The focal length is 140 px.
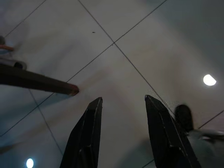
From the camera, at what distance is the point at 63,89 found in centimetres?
70.1

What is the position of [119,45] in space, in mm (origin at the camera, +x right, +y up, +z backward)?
(34, 214, -798)

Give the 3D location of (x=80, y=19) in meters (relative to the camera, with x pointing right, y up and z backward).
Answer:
(-0.196, 0.400, -0.879)

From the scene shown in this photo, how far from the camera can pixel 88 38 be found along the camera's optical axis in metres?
0.854

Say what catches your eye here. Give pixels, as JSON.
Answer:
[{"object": "dark slanted leg", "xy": [39, 82]}]

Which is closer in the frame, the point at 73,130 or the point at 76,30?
the point at 73,130

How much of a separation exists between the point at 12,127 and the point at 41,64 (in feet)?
1.537

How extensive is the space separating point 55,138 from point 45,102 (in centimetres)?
22.1

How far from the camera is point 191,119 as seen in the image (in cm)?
64.3

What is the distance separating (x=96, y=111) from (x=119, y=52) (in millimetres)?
726

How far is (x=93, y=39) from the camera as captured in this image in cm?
84.3

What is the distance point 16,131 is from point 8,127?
81mm

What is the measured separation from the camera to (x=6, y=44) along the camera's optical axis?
1.030 metres

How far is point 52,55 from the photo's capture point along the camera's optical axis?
0.902m

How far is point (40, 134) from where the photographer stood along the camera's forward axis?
2.844ft

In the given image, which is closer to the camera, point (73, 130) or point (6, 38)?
point (73, 130)

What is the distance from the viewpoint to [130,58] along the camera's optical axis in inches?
30.37
